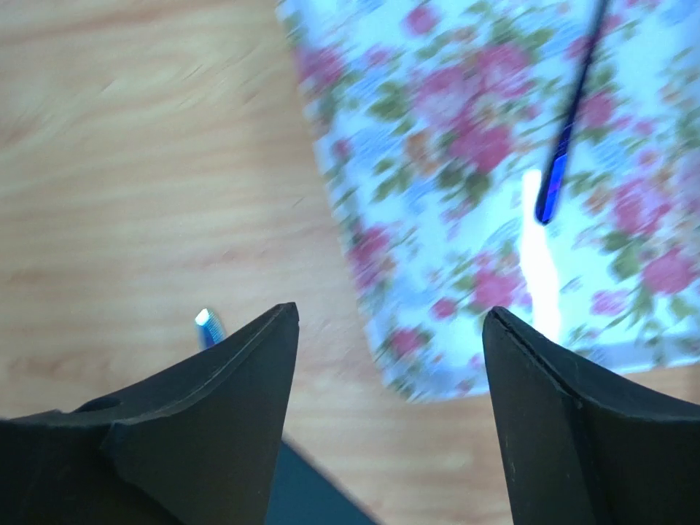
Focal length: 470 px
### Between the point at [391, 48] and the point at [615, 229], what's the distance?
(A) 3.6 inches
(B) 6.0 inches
B

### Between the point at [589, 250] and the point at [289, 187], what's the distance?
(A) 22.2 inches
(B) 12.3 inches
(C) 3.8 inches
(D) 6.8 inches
D

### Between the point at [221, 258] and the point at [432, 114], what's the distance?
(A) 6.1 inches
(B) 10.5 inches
A

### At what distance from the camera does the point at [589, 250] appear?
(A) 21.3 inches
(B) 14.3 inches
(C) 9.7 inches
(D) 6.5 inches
C

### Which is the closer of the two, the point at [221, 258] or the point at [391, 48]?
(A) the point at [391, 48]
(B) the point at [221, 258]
A

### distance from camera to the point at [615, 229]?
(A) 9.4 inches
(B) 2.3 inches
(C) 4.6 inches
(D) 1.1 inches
A

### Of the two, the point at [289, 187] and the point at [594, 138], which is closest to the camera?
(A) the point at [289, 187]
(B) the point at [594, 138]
B

